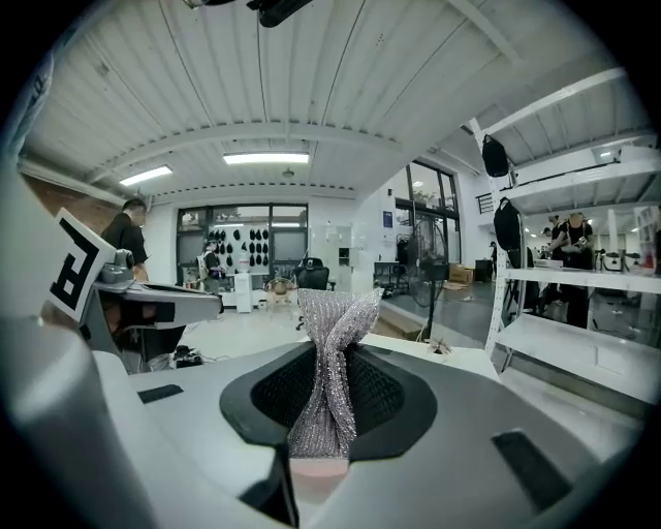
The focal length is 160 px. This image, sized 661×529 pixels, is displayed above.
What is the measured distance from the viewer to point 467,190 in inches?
172.17

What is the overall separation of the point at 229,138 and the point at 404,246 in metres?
4.235

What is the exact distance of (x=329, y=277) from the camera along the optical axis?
2505 mm

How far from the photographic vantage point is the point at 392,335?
192.6 centimetres

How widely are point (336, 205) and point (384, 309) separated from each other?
257.2cm

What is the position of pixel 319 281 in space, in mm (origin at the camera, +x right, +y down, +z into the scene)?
(-167, 207, 2157)

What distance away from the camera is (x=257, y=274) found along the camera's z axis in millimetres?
3427

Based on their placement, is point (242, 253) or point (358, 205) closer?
point (242, 253)

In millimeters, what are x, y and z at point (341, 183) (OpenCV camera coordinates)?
(221, -1896, 3272)

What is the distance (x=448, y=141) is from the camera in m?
3.315

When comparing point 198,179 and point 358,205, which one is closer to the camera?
point 198,179

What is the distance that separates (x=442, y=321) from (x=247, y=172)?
4.132 metres

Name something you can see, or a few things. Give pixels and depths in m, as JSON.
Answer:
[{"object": "scrubber", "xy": [331, 362], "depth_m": 0.092}]

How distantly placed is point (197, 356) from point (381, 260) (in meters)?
3.834

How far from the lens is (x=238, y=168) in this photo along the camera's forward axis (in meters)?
2.362

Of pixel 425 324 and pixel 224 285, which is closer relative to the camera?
pixel 425 324

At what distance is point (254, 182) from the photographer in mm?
2972

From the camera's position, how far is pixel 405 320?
204.7 centimetres
